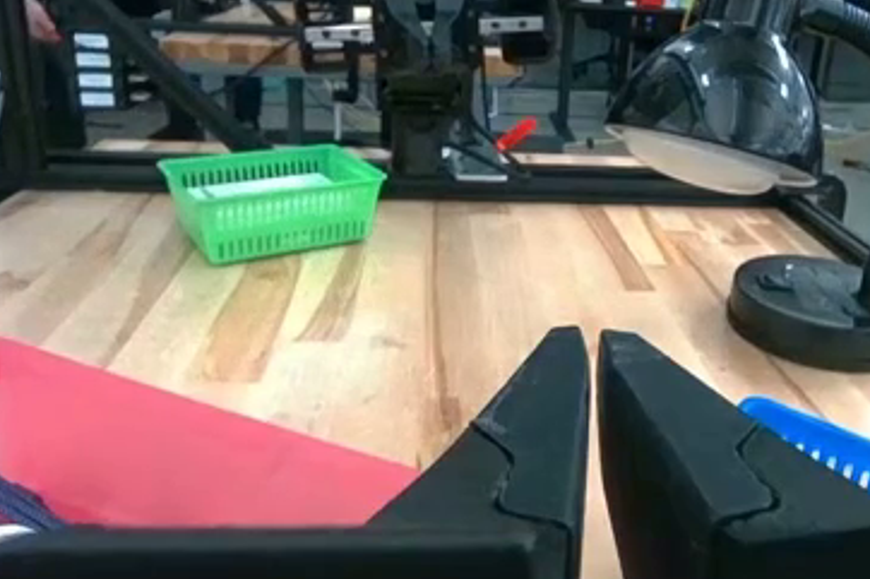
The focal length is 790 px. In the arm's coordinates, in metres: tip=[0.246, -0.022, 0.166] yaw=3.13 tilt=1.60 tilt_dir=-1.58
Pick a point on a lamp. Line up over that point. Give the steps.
Lamp: at (714, 111)
Spot straight below the gripper: below the picture
Offset right in the picture: about 0.088 m
Offset up in the picture: about 0.330 m
Picture right, in the arm's axes = (cos(yaw), sin(yaw)) = (cos(3.13), sin(3.13)) = (-1.000, 0.012)
Picture up, in the arm's axes = (-sin(yaw), cos(yaw)) = (-0.012, -1.000)
Move = offset right * picture right + offset up * picture up = 0.088 * (-1.000, 0.012) + 0.330 * (-0.012, -1.000) = (-0.092, -0.329) m
Target = tip + move = (0.246, -0.022) + (-0.092, -0.329) = (0.154, -0.351) m
Distance to move = sqrt((-0.092)^2 + (-0.329)^2) = 0.342 m
Lined up before moving (within 0.02 m)? 0.342 >= 0.02, so no
